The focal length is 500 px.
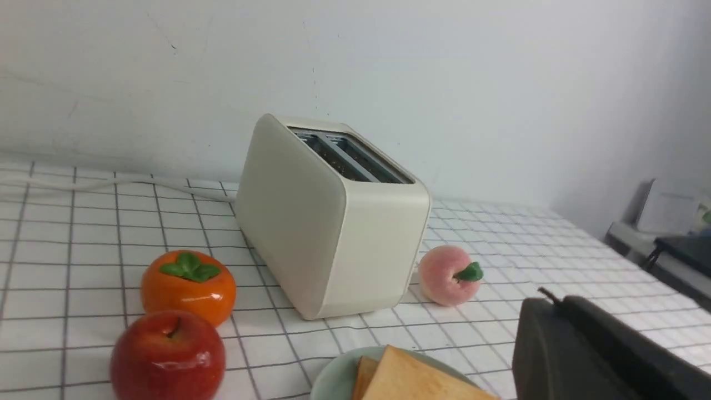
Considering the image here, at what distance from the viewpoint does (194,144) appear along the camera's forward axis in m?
0.731

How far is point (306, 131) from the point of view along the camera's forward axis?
0.575 metres

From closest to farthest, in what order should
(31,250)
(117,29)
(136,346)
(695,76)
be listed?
1. (136,346)
2. (31,250)
3. (117,29)
4. (695,76)

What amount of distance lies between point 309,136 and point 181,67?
233 millimetres

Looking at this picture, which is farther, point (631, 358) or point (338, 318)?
point (338, 318)

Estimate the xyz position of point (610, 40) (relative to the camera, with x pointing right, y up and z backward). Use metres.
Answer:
(0.463, 0.304, -0.928)

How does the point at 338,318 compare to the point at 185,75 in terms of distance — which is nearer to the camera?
the point at 338,318

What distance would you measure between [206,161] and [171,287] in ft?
1.181

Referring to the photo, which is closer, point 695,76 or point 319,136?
point 319,136

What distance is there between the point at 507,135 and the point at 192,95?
0.575 meters

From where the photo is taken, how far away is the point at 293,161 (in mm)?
510

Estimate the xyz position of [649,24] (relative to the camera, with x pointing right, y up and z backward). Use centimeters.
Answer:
(54.5, 34.1, -94.4)

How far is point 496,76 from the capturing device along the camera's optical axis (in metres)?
0.873

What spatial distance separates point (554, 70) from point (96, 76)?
2.443 feet

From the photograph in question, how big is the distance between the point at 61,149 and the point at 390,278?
0.476 meters

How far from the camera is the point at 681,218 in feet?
4.301

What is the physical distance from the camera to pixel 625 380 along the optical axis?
86mm

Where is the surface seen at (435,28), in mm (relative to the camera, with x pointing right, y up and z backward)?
(119, 277, -781)

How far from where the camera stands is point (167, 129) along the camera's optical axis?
706 mm

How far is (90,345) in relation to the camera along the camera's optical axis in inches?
15.67

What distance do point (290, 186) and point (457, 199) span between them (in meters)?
0.565

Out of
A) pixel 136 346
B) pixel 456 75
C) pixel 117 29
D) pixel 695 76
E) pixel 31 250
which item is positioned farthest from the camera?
pixel 695 76

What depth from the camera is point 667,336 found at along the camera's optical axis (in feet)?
2.478
